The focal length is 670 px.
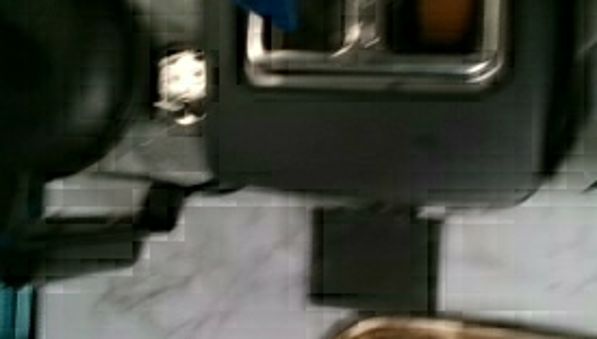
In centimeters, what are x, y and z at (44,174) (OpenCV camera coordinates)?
(-10.5, 0.2, 28.3)

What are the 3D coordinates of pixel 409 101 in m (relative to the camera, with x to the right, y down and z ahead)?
(0.041, -0.025, 0.249)

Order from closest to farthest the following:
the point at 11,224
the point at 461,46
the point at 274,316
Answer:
the point at 461,46
the point at 11,224
the point at 274,316

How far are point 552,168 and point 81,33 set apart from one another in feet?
0.68

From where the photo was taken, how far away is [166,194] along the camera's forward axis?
412 mm

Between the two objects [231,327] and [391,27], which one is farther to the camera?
[231,327]

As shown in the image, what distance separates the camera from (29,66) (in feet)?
0.88

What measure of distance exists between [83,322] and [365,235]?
0.920ft

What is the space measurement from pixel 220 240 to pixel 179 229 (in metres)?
0.03

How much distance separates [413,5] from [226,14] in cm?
7.4

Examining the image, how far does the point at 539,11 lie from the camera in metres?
0.23

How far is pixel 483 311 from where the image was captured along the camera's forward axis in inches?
16.09

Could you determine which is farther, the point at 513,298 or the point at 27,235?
the point at 513,298

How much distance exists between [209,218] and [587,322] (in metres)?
0.25

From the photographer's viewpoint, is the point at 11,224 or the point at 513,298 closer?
the point at 11,224

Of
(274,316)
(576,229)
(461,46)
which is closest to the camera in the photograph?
(461,46)

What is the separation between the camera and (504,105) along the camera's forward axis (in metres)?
0.24

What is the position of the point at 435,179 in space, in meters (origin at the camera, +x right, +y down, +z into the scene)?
(0.050, 0.004, 0.245)

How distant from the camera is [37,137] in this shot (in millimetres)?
272

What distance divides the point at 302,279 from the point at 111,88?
219 millimetres

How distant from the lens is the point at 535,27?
0.24m

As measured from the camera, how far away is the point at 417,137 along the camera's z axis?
0.812ft

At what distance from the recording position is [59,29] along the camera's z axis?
0.27 m
